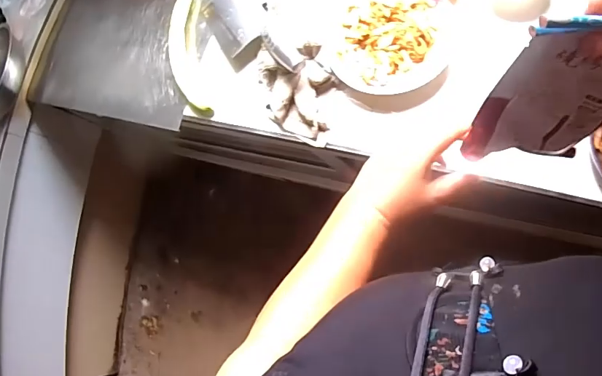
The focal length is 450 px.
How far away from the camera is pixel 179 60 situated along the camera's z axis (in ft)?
2.614

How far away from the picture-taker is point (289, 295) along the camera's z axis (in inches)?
14.92

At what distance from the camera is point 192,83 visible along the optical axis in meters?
0.776

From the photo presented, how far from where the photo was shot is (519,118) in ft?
1.139

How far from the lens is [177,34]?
80.7cm

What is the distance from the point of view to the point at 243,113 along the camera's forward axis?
2.358ft

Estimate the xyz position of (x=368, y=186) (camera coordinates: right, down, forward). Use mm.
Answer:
(66, -1, 437)

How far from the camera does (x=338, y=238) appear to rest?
0.401 m

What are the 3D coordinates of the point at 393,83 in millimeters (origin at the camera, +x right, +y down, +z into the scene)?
(127, -150, 619)

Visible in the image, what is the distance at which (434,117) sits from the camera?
62.2cm

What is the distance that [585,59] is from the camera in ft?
0.892
